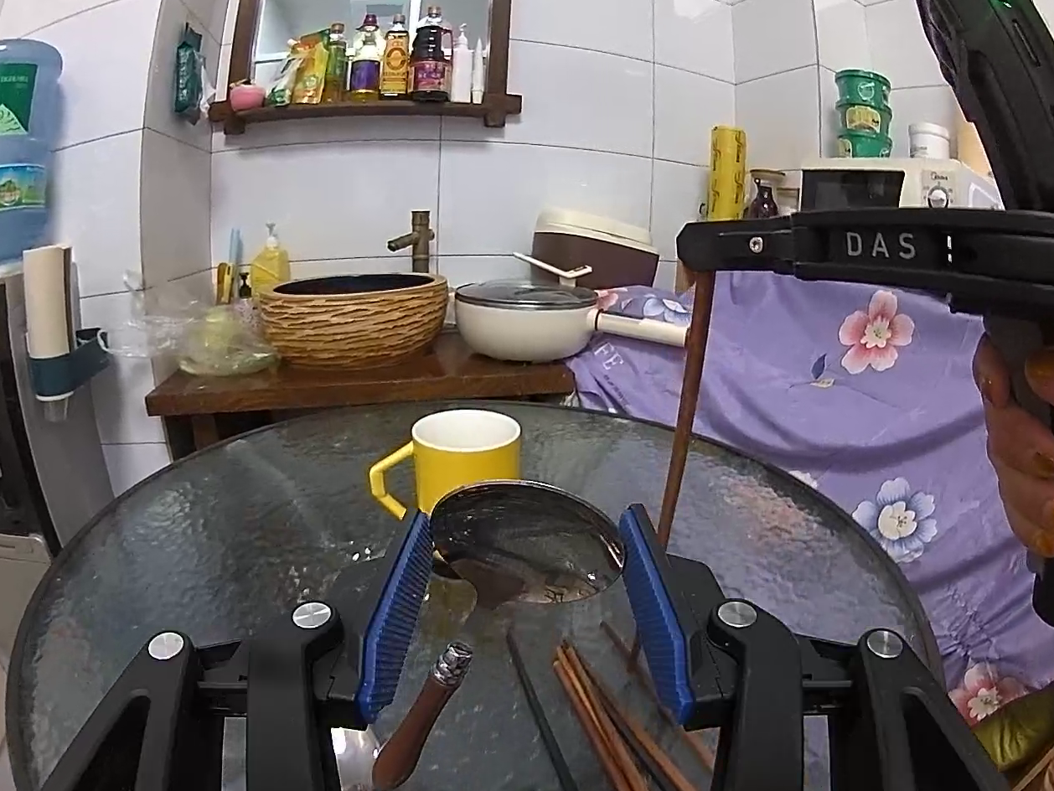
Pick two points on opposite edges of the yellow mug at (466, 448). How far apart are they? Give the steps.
Physical size ≈ 13.3 cm
Edges: (369, 486), (520, 428)
Apparent size = √((520 − 369)² + (486 − 428)²) = 162 px
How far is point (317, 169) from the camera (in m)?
1.123
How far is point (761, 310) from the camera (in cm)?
105.2
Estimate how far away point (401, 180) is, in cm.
119.1
